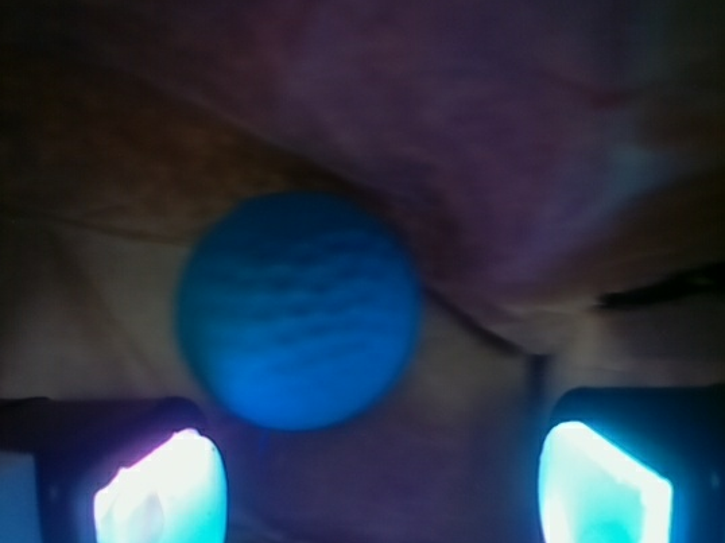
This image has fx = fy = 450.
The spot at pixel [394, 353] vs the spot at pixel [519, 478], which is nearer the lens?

The spot at pixel [394, 353]

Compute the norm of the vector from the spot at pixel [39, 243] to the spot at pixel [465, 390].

Approximately 8.9 centimetres

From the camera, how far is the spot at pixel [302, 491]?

Approximately 8.0 centimetres

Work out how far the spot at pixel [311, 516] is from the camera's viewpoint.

Approximately 7.9 centimetres

